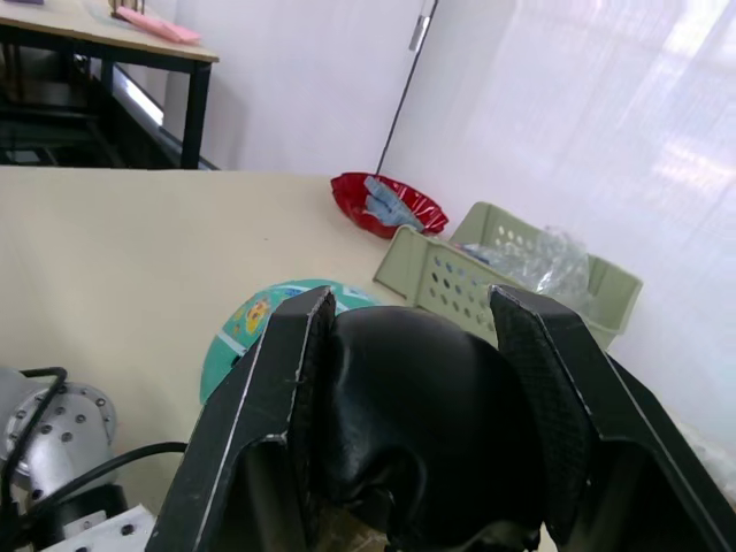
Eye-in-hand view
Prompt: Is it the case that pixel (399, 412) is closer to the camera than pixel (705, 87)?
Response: Yes

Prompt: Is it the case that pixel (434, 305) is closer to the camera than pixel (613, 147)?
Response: Yes

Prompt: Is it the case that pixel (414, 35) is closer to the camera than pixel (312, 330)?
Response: No

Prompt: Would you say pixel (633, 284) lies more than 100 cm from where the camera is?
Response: No

